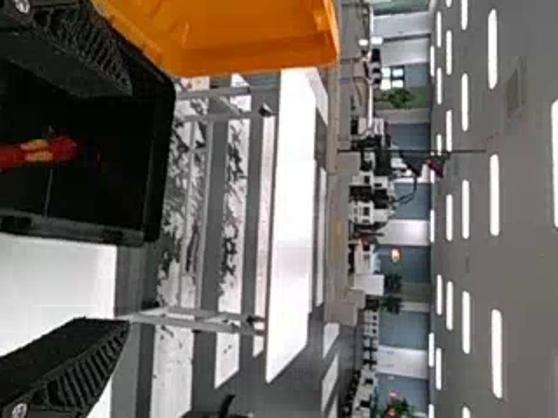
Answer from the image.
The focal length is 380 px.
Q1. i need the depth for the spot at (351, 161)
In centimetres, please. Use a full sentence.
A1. In this image, the depth of the spot at (351, 161) is roughly 688.3 centimetres.

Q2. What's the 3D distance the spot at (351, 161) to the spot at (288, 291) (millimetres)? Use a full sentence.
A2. The vector from the spot at (351, 161) to the spot at (288, 291) has a length of 5728 millimetres.

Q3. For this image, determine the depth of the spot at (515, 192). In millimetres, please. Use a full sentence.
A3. Seen from the camera, the spot at (515, 192) lies at a depth of 5133 millimetres.

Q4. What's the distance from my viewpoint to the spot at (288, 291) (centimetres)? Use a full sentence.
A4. The z-distance from the camera to the spot at (288, 291) is 142.5 centimetres.

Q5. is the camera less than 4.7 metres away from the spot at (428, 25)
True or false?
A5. false

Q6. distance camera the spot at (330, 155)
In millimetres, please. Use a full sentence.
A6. Measured from the camera, the spot at (330, 155) is 6592 millimetres away.

